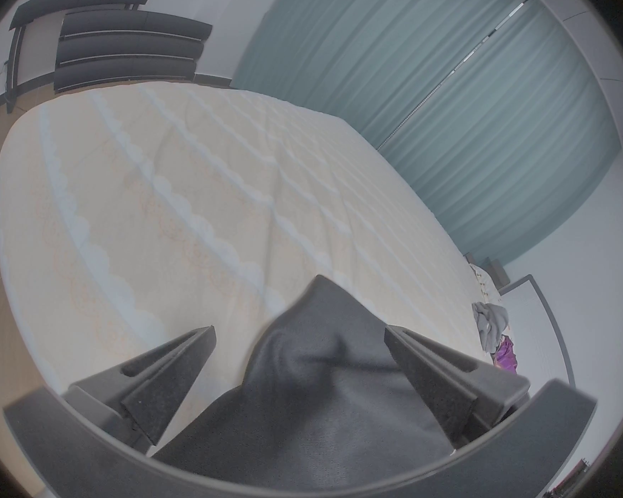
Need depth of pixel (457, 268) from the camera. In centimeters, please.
The depth is 75.0 centimeters.
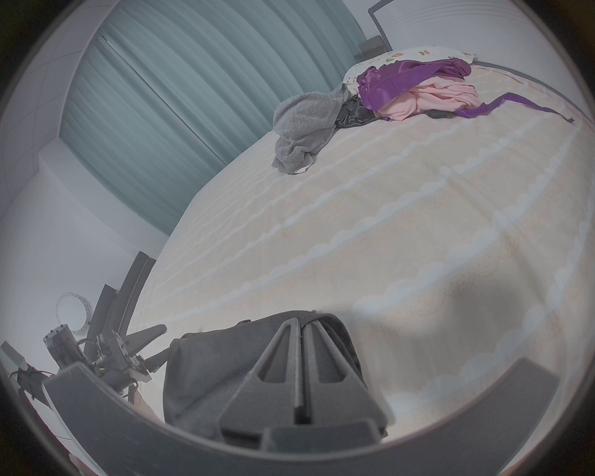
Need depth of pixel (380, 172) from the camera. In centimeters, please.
The depth is 19.0 centimeters.
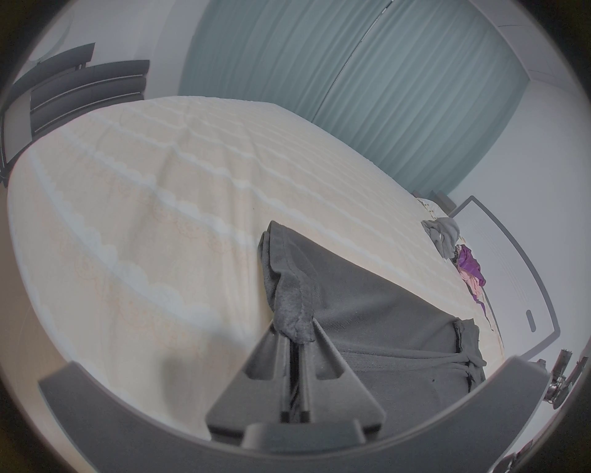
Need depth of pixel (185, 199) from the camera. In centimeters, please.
The depth is 13.7 centimeters.
